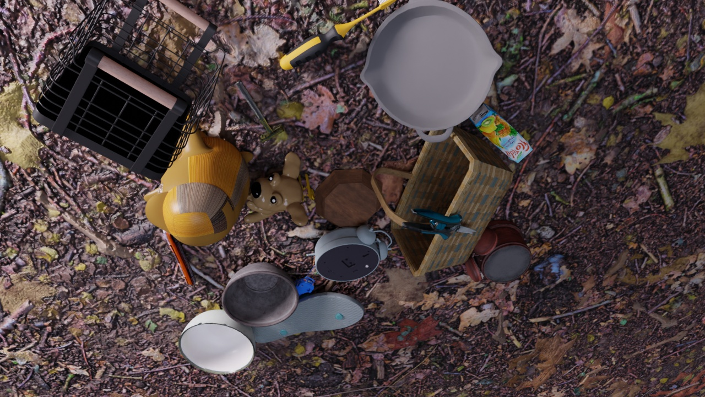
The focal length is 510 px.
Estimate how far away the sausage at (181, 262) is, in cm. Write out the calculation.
Edges: (168, 232), (193, 285)
Physical size parallel to the image plane: about 10.9 cm
Size in pixels = sqrt((193 - 168)^2 + (285 - 232)^2) = 59 px
Depth = focal length * physical size / size in pixels = 510 * 10.9 / 59 = 94.2 cm
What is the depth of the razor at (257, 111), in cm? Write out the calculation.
Edges: (240, 81), (267, 140)
Physical size parallel to the image plane: about 10.5 cm
Size in pixels = sqrt((267 - 240)^2 + (140 - 81)^2) = 65 px
Depth = focal length * physical size / size in pixels = 510 * 10.5 / 65 = 82.4 cm
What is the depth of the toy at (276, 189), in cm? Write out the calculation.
Edges: (293, 152), (294, 223)
Physical size parallel to the image plane: about 12.2 cm
Size in pixels = sqrt((294 - 293)^2 + (223 - 152)^2) = 71 px
Depth = focal length * physical size / size in pixels = 510 * 12.2 / 71 = 87.6 cm
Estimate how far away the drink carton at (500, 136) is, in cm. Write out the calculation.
Edges: (476, 110), (525, 156)
Physical size parallel to the image plane: about 11.8 cm
Size in pixels = sqrt((525 - 476)^2 + (156 - 110)^2) = 67 px
Depth = focal length * physical size / size in pixels = 510 * 11.8 / 67 = 89.8 cm
